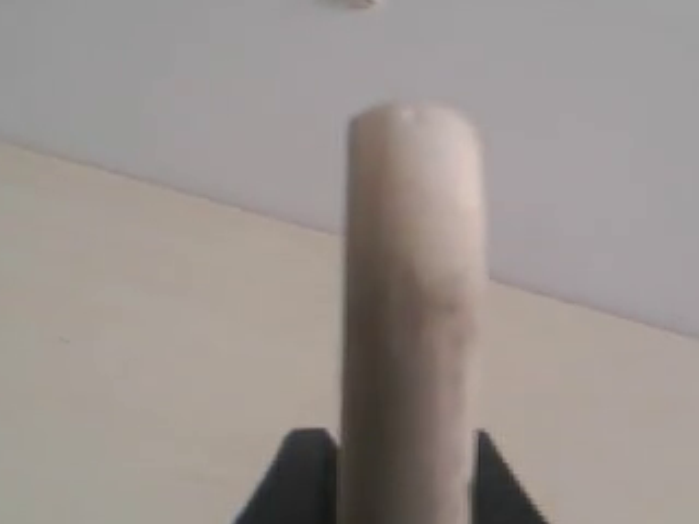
Operator: what is distance between the surface at <210, 9> and the surface at <134, 73>
Tell me briefly.
Robot: Roughly 2.1 inches in a straight line.
Operator: Give the depth of the handle relative to the camera. Tell me briefly.
Robot: About 3.1 inches from the camera.
